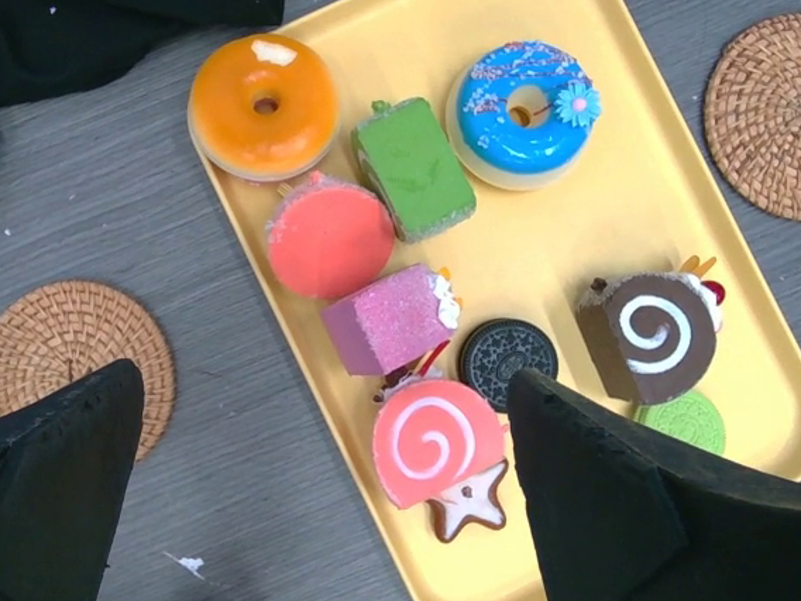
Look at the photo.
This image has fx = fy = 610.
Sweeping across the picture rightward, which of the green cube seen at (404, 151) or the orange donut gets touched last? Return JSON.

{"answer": "the green cube"}

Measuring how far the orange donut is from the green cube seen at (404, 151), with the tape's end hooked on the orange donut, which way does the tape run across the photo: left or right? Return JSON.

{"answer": "right"}

